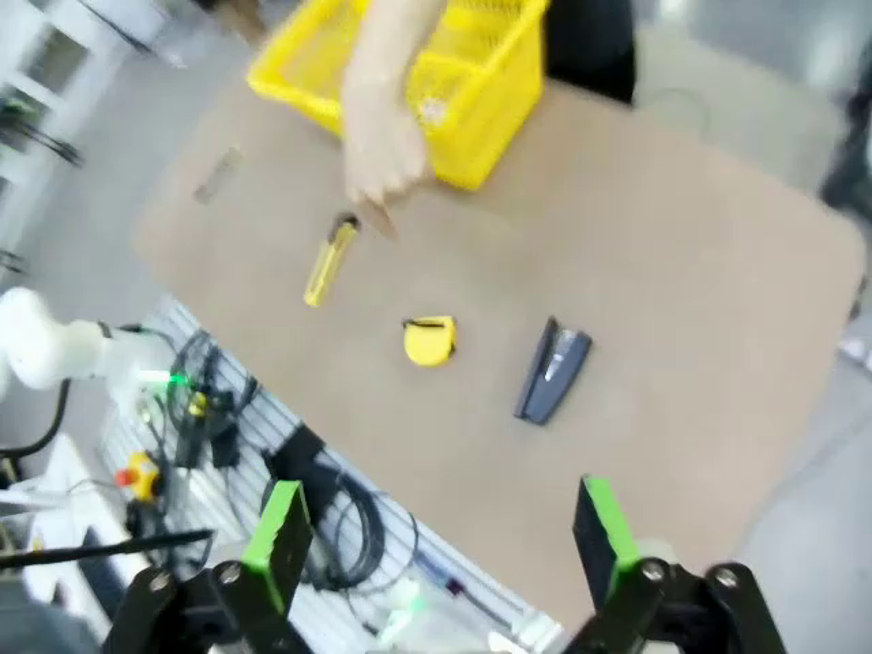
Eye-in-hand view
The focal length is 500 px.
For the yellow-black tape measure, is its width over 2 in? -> yep
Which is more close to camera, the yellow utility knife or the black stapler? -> It's the black stapler.
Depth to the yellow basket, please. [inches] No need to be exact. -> I'd estimate 28 in.
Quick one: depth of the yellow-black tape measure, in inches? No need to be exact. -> I'd say 23 in.
